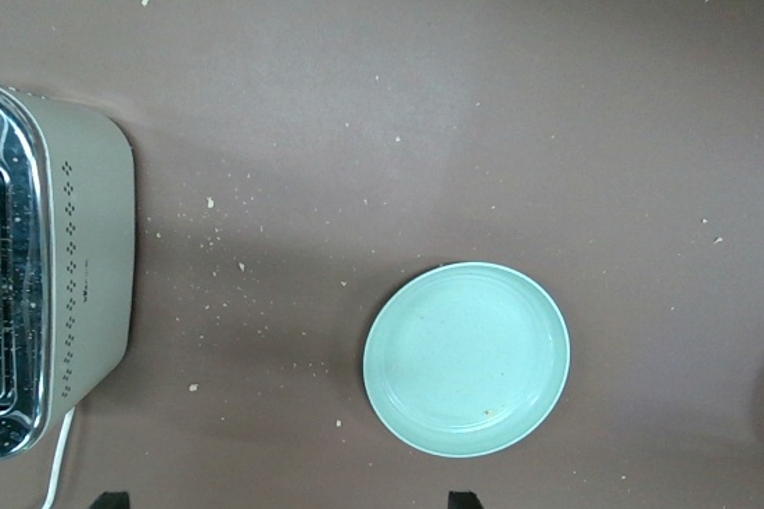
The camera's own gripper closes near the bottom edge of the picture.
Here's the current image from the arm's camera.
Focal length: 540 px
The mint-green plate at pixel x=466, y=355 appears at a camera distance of 20.8 in.
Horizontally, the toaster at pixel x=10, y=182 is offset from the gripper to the left.
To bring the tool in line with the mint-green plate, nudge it right.
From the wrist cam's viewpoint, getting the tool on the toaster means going up.
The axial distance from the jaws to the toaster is 6.3 in.
